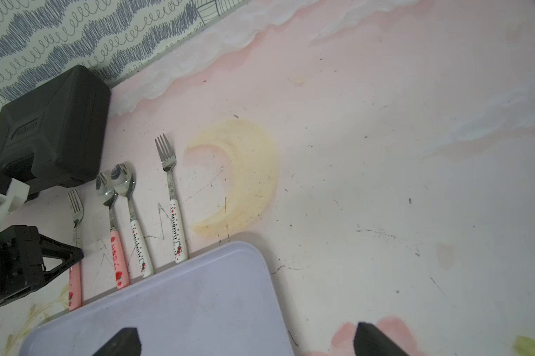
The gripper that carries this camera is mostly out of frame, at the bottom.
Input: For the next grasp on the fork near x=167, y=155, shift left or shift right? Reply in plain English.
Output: Should be left.
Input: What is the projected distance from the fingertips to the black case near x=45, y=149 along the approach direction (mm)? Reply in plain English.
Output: I'd say 292 millimeters.
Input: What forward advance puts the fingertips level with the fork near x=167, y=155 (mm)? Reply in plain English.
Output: About 283 millimeters.
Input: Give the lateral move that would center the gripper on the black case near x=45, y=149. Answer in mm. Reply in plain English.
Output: 308 millimeters left or so.
